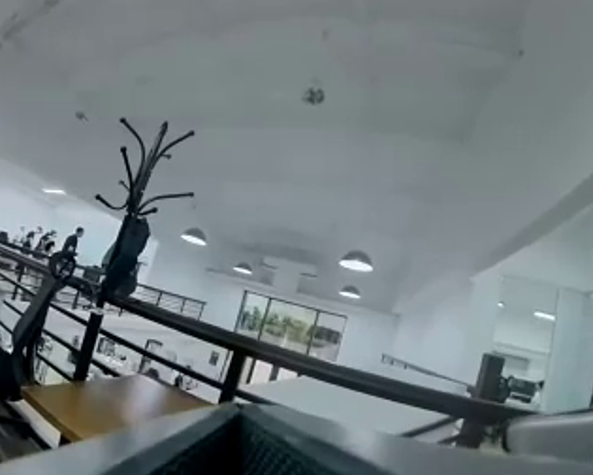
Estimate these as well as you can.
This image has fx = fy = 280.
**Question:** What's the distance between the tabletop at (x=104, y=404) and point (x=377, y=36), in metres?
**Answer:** about 3.289 metres

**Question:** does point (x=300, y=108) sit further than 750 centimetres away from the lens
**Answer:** no

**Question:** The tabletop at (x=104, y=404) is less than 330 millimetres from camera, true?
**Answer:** no

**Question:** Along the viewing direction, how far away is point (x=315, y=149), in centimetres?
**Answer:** about 426.4 centimetres

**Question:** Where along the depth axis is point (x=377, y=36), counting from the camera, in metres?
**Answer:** about 2.453 metres

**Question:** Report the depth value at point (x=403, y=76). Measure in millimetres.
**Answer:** about 2818 millimetres

